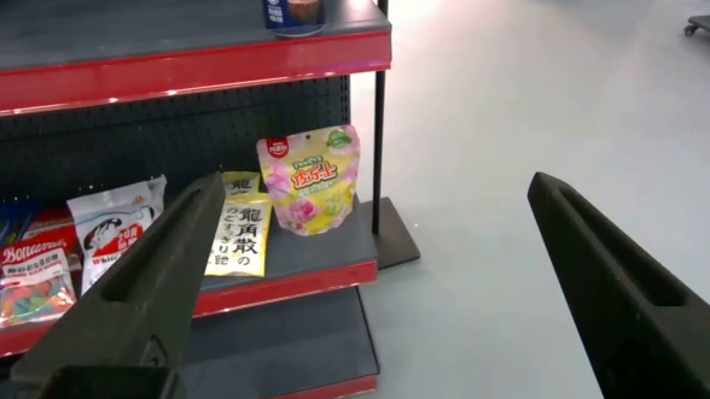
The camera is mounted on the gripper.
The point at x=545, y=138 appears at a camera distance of one hundred ninety centimetres.
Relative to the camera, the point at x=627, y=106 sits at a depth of two hundred nine centimetres.
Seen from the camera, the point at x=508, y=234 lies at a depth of one hundred forty-nine centimetres.
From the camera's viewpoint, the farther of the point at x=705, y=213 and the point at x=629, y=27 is the point at x=629, y=27.
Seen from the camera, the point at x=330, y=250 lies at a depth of seventy-four centimetres.
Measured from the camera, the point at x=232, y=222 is seventy-five centimetres away.
